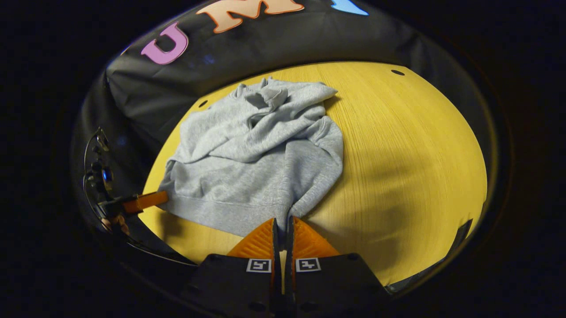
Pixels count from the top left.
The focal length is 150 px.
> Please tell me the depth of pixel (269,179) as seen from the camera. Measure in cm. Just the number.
20.6
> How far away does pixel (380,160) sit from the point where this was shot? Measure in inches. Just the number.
7.1
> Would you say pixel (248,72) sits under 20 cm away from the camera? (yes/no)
no
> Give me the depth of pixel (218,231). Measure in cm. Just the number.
18.4
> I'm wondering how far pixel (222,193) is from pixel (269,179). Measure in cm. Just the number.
8.1
